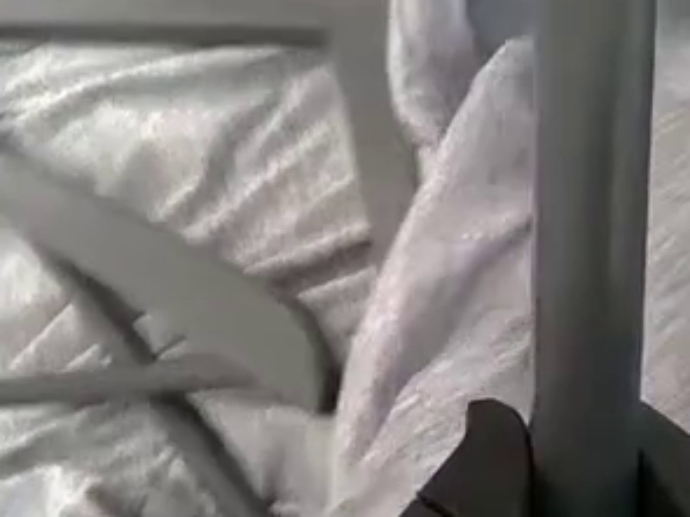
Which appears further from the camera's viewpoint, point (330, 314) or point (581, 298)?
point (330, 314)

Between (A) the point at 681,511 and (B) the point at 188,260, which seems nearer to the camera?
(A) the point at 681,511

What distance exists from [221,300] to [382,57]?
0.093m

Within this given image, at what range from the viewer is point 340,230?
22.6 cm

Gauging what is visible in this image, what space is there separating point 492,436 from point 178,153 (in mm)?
206

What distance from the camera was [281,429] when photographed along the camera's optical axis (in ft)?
0.650

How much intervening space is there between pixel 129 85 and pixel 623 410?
259mm

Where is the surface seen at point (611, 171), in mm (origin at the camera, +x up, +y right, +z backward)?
(8, 25, -69)

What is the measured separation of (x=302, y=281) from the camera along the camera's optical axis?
0.224m

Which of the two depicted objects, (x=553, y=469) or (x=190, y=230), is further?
(x=190, y=230)

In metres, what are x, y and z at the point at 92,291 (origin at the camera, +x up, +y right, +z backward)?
(-0.011, -0.077, -0.259)

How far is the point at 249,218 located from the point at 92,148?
0.251ft

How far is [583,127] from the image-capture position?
0.226ft

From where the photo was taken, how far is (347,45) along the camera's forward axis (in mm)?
252

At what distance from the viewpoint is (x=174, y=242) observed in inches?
8.49

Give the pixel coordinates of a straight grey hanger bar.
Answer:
(585,237)

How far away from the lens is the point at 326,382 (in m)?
0.181

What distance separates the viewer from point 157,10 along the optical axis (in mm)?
303
